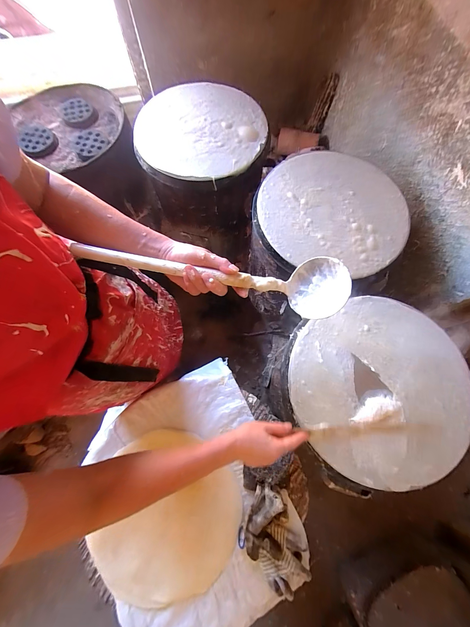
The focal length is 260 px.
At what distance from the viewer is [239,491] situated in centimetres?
66.9

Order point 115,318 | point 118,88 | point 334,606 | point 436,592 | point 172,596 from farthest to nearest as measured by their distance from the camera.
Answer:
point 118,88 > point 334,606 > point 436,592 > point 172,596 > point 115,318

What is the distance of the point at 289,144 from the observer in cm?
135.5

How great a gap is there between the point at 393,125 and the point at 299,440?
1.06 meters

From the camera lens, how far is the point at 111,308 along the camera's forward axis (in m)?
0.45

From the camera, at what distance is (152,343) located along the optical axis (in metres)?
0.65

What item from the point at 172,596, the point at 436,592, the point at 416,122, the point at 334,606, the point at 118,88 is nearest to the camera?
the point at 172,596

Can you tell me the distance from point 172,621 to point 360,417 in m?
0.66

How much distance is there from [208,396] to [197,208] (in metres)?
0.57

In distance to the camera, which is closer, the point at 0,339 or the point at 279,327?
the point at 0,339

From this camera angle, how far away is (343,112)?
3.885ft

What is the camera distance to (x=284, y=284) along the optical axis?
40.7 cm

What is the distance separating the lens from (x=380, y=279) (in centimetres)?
72.8

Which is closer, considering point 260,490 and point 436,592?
point 260,490

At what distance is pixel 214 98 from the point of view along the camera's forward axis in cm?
83.5

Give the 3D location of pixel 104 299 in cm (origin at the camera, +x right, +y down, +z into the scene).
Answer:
(-22.4, -2.4, 44.0)

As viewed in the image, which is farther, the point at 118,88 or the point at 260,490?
the point at 118,88

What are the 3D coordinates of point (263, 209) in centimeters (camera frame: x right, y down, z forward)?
(7.4, -26.9, 66.5)

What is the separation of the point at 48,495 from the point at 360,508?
149.4 cm

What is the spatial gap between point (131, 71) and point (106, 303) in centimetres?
155.3

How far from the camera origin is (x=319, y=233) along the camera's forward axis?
64.1 centimetres

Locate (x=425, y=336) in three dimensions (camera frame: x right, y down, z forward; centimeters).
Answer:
(41.7, 5.1, 56.4)

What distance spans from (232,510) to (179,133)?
1.07 m
